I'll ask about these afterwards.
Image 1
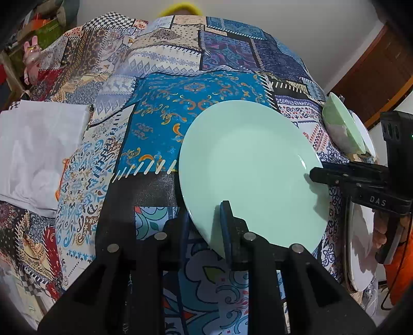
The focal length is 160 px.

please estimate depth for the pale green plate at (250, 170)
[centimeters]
The distance between the lens and the pale green plate at (250, 170) is 15.3 centimeters.

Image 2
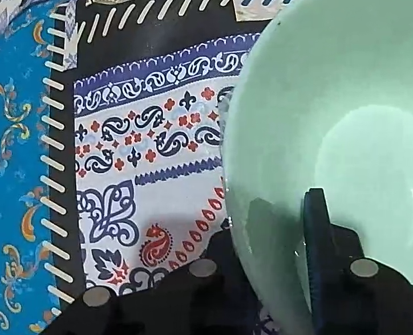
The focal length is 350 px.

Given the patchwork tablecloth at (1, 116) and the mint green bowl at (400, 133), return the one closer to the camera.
The nearer to the camera, of the patchwork tablecloth at (1, 116) and the mint green bowl at (400, 133), is the mint green bowl.

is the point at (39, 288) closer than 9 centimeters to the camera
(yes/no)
no

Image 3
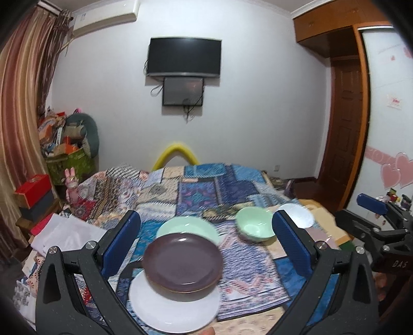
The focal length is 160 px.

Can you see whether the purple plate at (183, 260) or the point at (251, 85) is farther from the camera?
Depth comparison of the purple plate at (183, 260) and the point at (251, 85): the farther is the point at (251, 85).

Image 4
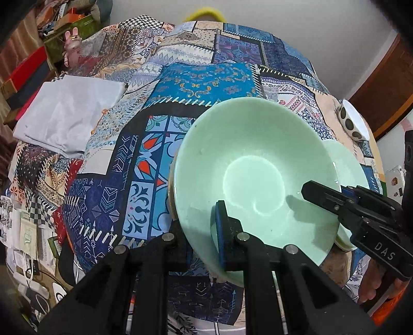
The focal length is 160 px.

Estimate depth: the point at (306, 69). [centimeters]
The point at (306, 69) sits 48.0 centimeters from the camera.

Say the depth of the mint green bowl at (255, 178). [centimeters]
The z-distance from the camera to the mint green bowl at (255, 178) is 14.9 centimeters.

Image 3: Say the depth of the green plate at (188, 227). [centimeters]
In camera coordinates, the green plate at (188, 227) has a depth of 49.7 centimeters.

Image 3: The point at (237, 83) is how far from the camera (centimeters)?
The point at (237, 83) lies at roughly 153.1 centimeters from the camera.

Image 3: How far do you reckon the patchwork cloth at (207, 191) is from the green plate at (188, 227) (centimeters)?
The estimated distance from the green plate at (188, 227) to the patchwork cloth at (207, 191) is 37.4 centimeters.

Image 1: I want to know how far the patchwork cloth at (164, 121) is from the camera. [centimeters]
The patchwork cloth at (164, 121) has a depth from the camera of 16.2 centimeters.

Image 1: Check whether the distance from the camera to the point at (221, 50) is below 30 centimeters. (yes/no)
no

